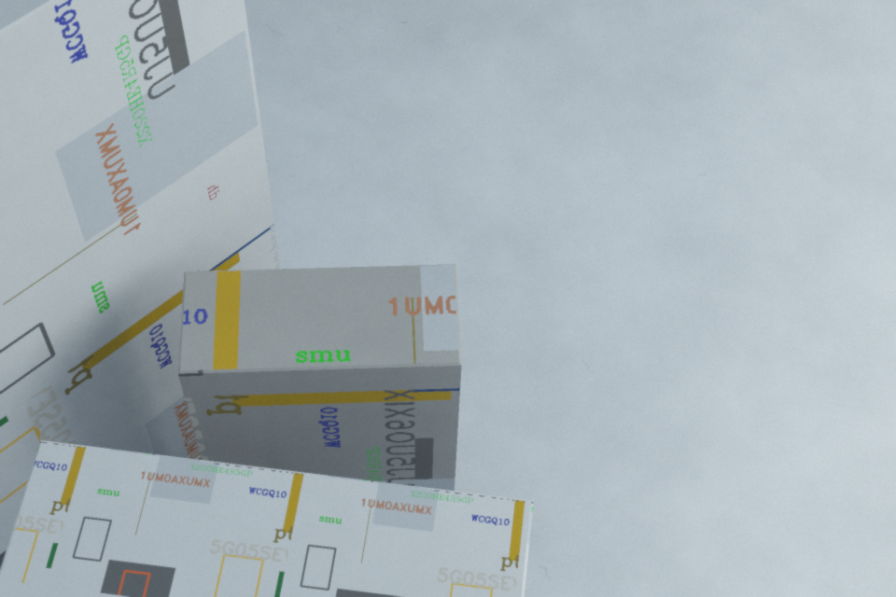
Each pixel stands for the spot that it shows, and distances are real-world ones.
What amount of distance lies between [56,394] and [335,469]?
0.109 meters

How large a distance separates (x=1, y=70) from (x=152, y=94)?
64mm

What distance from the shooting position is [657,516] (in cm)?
66.2

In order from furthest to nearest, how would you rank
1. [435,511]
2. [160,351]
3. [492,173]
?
[492,173]
[160,351]
[435,511]

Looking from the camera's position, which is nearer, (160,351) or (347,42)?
(160,351)

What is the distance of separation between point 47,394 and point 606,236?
31.8 cm

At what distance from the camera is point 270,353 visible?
499 millimetres

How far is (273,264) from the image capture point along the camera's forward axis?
592mm

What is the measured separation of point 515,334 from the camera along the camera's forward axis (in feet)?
2.337

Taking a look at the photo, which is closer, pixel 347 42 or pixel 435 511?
pixel 435 511

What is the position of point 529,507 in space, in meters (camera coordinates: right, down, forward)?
(0.026, 0.066, 0.455)

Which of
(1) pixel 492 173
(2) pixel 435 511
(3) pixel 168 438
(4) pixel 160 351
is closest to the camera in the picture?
(2) pixel 435 511

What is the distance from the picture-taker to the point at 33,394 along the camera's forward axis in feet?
1.729

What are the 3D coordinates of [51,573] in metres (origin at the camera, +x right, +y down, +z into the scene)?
(-0.120, 0.083, 0.440)

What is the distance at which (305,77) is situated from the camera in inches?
31.43

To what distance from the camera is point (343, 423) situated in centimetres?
53.1

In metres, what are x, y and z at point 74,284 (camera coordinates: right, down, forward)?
(-0.129, -0.005, 0.501)

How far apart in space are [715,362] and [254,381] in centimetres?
28.3

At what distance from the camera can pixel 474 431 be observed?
68.3 centimetres

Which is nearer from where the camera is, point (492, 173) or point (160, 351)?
point (160, 351)

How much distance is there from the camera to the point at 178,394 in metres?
0.605

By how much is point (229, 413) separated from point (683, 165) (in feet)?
1.121

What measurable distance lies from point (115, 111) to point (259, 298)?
0.290 feet
